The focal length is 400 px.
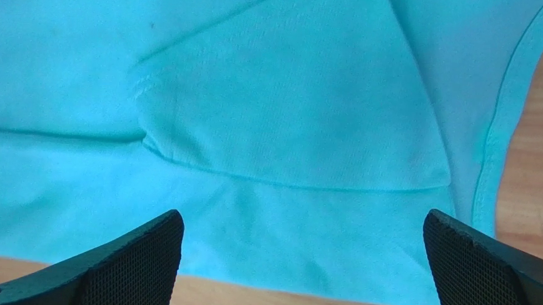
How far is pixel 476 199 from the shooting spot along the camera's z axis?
23.6 centimetres

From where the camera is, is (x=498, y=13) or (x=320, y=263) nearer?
(x=498, y=13)

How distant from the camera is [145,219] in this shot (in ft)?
0.933

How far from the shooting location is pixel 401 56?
0.223 metres

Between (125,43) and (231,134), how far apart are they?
8.3 centimetres

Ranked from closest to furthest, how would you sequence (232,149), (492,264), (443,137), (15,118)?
1. (492,264)
2. (443,137)
3. (232,149)
4. (15,118)

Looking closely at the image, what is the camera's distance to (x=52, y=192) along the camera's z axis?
292 millimetres

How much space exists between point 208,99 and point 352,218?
0.117 metres

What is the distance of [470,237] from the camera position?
104 millimetres

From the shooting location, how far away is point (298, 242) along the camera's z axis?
26.7cm

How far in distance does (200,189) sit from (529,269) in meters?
0.214

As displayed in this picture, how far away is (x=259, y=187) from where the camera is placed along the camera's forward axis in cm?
26.1

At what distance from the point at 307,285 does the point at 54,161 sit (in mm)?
191

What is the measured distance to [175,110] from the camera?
0.257 meters

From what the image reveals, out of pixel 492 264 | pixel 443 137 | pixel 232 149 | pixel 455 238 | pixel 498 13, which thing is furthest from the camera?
pixel 232 149

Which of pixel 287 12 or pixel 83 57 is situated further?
pixel 83 57

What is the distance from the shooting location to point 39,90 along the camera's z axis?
0.894 ft

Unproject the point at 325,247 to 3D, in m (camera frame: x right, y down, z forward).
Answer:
(0.037, 0.064, 0.264)

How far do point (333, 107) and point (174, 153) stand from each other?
105mm

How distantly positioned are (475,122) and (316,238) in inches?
4.81

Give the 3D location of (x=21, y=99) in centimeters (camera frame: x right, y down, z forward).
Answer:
(-16.1, -3.4, 27.7)

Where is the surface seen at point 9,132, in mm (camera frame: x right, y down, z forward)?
(-175, -13, 286)

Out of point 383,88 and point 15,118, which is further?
point 15,118
